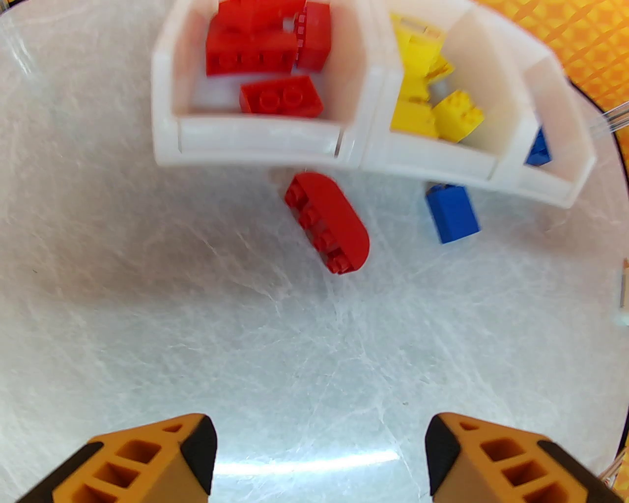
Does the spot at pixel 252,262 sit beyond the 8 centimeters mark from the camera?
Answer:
Yes.
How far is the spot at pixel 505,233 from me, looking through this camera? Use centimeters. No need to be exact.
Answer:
25
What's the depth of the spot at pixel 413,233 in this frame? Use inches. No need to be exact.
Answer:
9
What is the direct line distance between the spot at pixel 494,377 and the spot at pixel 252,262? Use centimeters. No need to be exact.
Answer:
22
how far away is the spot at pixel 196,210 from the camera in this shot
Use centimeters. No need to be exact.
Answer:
20
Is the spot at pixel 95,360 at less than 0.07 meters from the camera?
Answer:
No.
